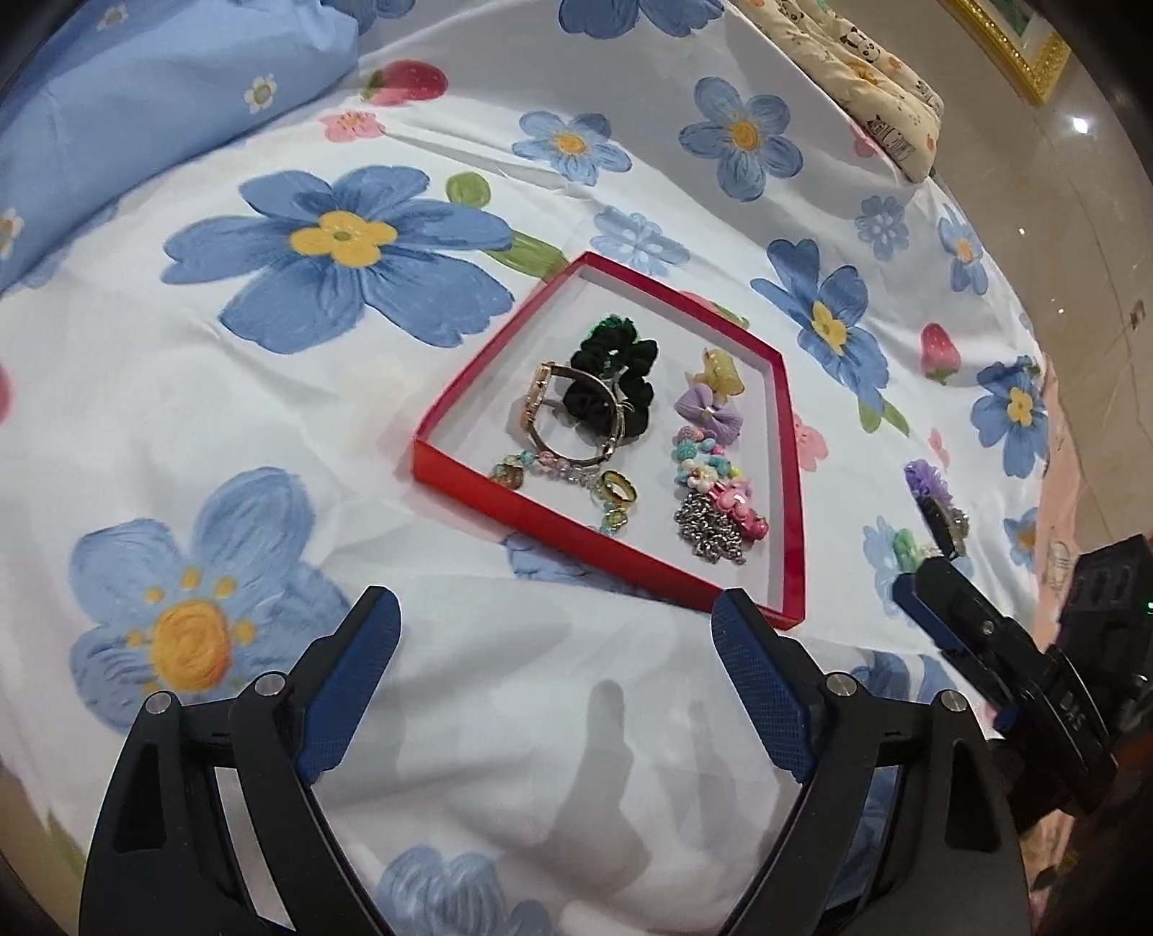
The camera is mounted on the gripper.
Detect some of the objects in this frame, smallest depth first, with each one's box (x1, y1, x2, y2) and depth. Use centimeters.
1. gold ring: [594, 469, 638, 509]; 24.0 cm
2. gold ring: [520, 361, 624, 468]; 24.3 cm
3. red box: [413, 253, 805, 630]; 24.7 cm
4. black scrunchie: [562, 317, 658, 438]; 28.3 cm
5. purple bow hair clip: [674, 384, 743, 446]; 29.7 cm
6. yellow hair clip: [693, 348, 745, 405]; 31.3 cm

